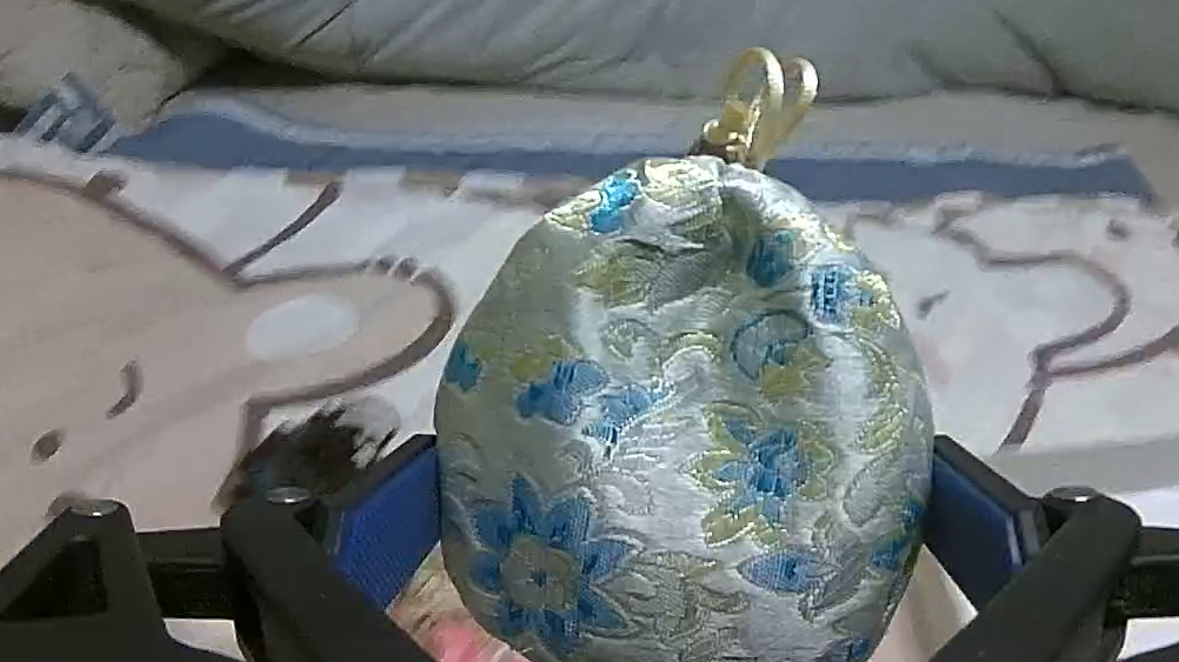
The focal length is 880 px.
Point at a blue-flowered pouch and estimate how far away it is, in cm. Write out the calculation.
Location: (686, 414)
Edge pixels: (437, 429), (930, 413)
Apparent size = √((930 − 437)² + (429 − 413)²) = 493 px
True size ≈ 7.8 cm
Distance = focal length × true size / apparent size = 880 × 7.8 / 493 = 13.9 cm
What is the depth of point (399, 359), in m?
0.465
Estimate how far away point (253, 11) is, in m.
0.624
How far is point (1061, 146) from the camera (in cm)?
81.3
